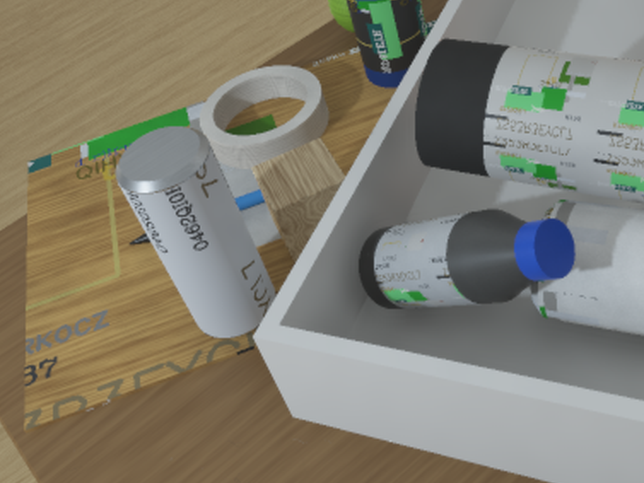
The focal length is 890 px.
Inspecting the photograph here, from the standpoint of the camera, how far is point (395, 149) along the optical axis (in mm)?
560

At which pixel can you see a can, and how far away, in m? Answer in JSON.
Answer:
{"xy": [197, 229], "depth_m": 0.490}

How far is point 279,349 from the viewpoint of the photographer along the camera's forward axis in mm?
457

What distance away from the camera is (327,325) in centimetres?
51.0

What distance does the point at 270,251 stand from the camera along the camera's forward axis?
60.4 cm

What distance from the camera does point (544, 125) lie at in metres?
0.46

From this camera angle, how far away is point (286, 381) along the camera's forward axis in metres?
0.48

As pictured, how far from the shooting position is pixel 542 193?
576mm
